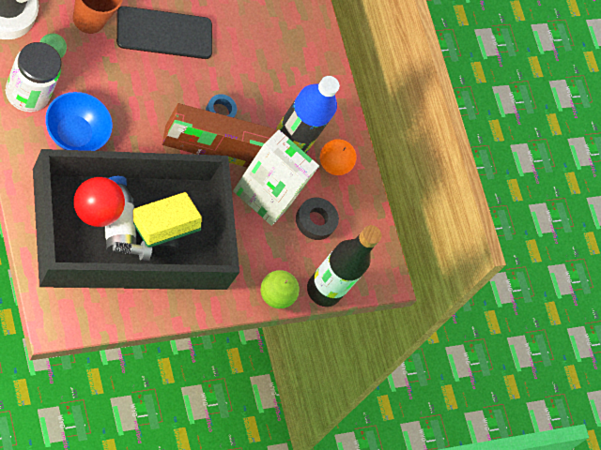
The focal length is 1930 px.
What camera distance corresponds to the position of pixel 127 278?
297.2cm

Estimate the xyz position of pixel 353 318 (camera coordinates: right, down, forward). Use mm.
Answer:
(99, 174, 3607)

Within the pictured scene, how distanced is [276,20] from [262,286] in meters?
0.510

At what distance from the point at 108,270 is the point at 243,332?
3.752 ft

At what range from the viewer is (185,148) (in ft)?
10.263

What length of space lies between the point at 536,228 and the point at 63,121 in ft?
5.210

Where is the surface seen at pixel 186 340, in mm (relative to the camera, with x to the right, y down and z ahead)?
(-236, 240, 4004)

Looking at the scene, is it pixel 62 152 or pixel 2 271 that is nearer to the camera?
pixel 62 152

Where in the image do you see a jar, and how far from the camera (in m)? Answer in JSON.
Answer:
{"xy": [33, 77], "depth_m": 2.980}

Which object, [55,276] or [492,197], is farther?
[492,197]

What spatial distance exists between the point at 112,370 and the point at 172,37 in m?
0.960

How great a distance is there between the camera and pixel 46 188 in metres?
2.953

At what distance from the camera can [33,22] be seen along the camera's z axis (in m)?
3.122

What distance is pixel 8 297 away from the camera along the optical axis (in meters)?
3.923

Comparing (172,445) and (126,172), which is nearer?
(126,172)

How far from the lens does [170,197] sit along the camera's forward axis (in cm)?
300.8

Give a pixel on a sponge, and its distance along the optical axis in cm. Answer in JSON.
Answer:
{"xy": [166, 219], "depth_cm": 297.5}

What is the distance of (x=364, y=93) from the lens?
344.2 centimetres

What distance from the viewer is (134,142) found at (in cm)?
311.6
